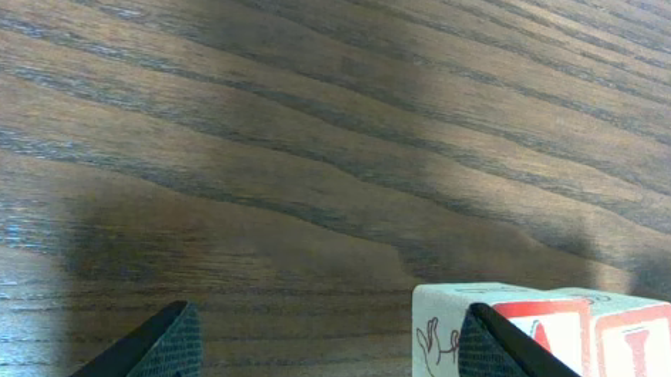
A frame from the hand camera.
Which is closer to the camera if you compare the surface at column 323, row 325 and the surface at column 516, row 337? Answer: In the comparison between the surface at column 323, row 325 and the surface at column 516, row 337, the closer to the camera is the surface at column 516, row 337.
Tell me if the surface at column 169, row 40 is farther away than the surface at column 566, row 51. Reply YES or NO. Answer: NO
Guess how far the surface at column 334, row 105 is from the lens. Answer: The depth at the surface at column 334, row 105 is 12.0 centimetres.
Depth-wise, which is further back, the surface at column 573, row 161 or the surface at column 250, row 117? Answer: Of the surface at column 573, row 161 and the surface at column 250, row 117, the more remote from the camera is the surface at column 573, row 161.
